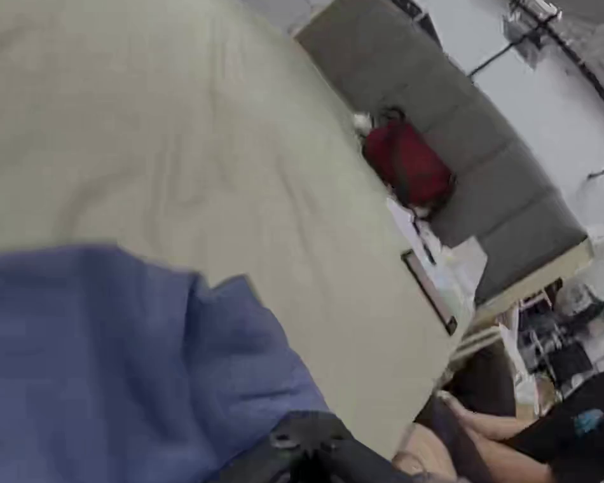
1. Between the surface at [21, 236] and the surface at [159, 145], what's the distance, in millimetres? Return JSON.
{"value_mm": 143}
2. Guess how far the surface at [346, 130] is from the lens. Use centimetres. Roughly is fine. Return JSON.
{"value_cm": 84}
